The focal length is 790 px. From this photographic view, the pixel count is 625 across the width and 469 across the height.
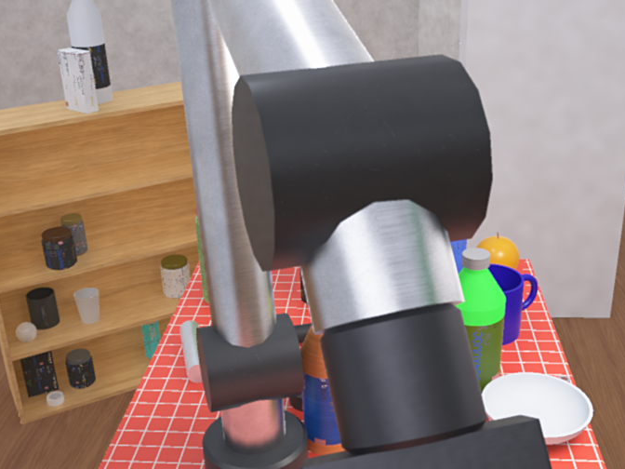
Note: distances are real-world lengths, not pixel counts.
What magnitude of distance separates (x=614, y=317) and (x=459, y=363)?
8.436 ft

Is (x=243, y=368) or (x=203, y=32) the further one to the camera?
(x=243, y=368)

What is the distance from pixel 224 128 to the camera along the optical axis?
707mm

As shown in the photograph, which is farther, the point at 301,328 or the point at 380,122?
the point at 301,328

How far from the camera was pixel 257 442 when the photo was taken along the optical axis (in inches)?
31.32

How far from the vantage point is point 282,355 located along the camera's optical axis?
760 millimetres

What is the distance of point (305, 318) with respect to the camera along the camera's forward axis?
111.4cm

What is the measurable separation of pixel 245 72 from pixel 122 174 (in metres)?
1.927

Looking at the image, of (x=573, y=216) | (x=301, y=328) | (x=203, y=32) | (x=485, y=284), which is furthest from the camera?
(x=573, y=216)

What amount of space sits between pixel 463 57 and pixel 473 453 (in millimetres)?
2253

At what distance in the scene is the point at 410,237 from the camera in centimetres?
31.3

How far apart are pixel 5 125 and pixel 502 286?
1.426 m

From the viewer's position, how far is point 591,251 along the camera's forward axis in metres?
2.587

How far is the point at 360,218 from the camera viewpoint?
313mm

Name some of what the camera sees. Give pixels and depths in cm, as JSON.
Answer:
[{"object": "bowl", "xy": [540, 402], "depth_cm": 91.2}]

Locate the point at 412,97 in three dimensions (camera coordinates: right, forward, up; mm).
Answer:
(40, 317, 55)

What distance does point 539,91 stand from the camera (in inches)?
94.00

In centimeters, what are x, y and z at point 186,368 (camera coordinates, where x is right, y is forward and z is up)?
(-15.7, 98.3, -16.7)
